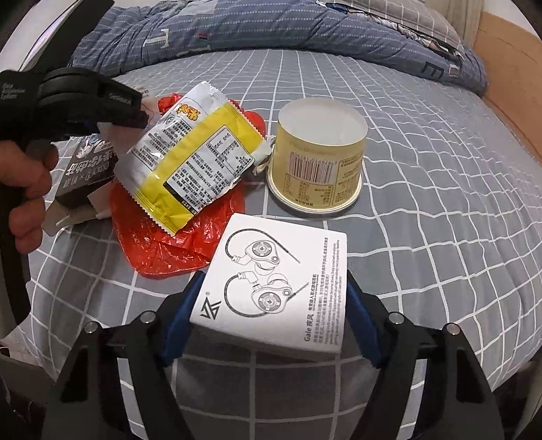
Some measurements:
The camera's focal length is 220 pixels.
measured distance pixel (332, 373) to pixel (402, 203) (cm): 15.9
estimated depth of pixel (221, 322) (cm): 8.4
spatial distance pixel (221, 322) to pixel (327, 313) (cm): 4.6
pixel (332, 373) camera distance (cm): 10.0
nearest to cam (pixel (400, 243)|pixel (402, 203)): pixel (400, 243)
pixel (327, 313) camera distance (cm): 8.7
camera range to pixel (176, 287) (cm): 13.5
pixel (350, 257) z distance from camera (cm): 14.7
